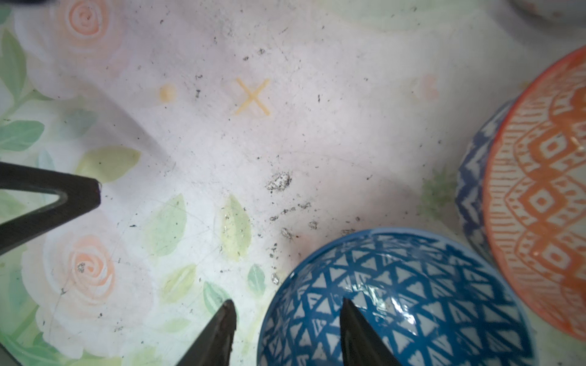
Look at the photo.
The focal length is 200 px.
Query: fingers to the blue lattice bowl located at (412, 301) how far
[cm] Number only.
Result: 8
